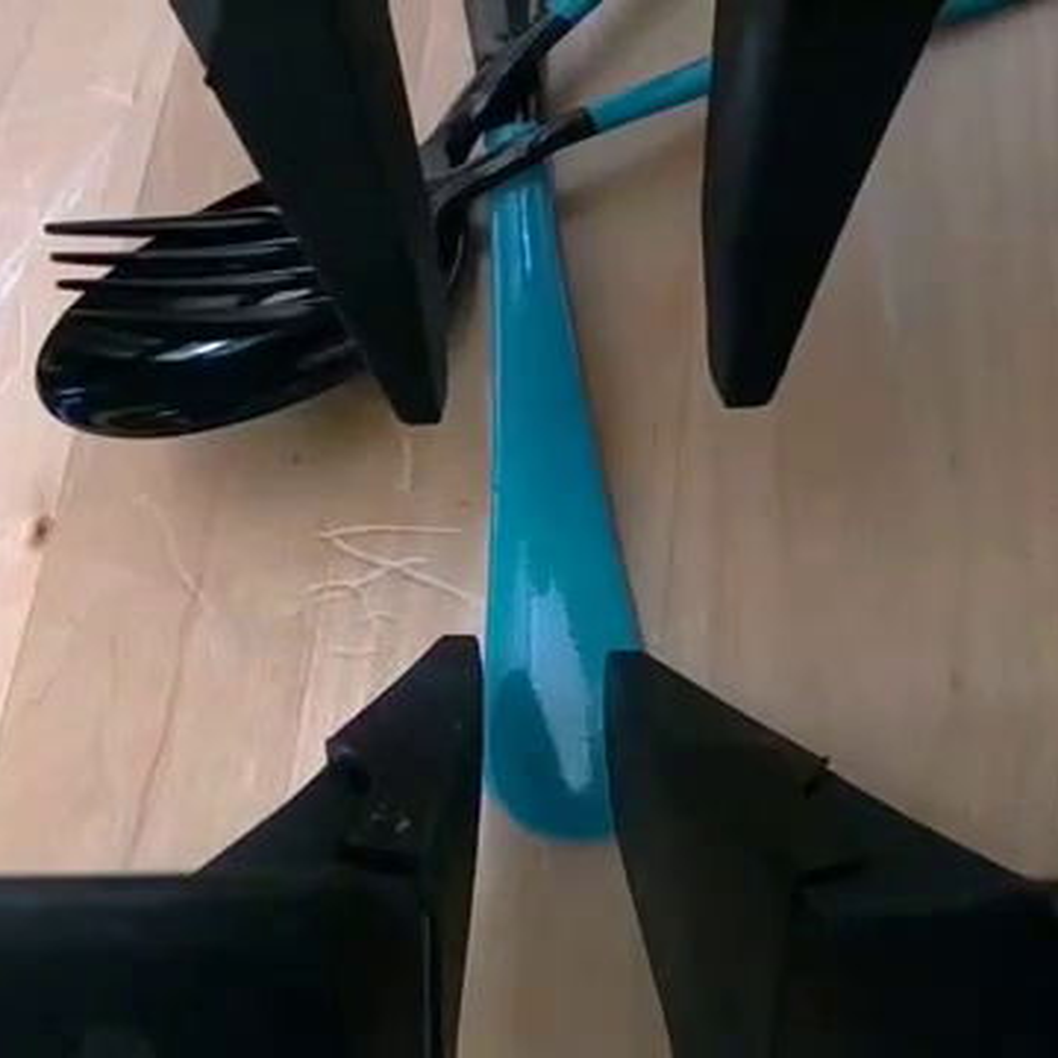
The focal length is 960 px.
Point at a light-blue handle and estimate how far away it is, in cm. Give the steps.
Location: (539, 442)
Edge pixels: (556, 839), (565, 286)
Apparent size = sqrt((565 - 556)^2 + (839 - 286)^2) = 553 px
Real size ≈ 7.1 cm
Distance from the camera = focal length * real size / apparent size = 960 * 7.1 / 553 = 12.3 cm
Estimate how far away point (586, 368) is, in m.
0.129
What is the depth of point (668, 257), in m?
0.131
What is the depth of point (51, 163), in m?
0.166
